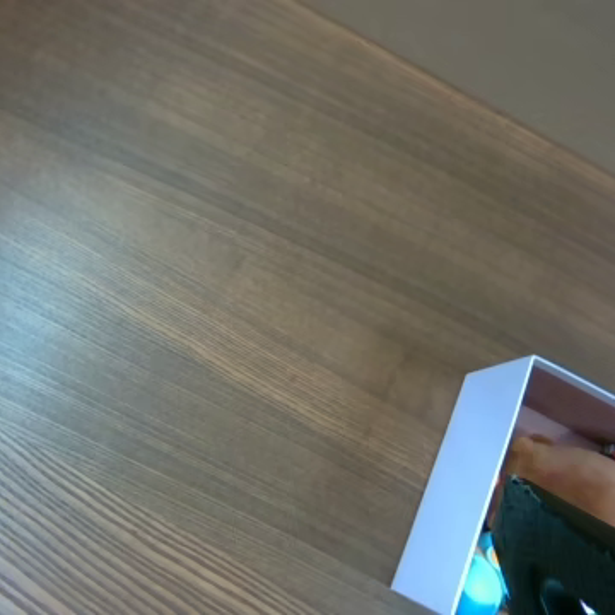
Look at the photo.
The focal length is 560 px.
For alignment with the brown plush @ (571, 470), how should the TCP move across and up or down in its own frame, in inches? Right 9.7 in, down 8.3 in.
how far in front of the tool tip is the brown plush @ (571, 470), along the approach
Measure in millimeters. 238 mm.
